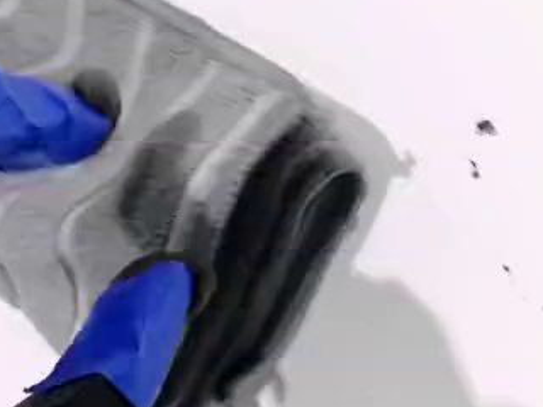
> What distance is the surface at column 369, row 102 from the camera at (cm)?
Around 18 centimeters
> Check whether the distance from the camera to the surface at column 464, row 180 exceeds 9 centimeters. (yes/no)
Yes
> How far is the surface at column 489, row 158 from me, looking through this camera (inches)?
Around 7 inches
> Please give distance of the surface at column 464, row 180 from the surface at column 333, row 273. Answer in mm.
Around 40 millimeters
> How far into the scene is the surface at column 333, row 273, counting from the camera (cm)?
Around 19 centimeters
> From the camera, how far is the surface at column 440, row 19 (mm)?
Around 167 millimeters
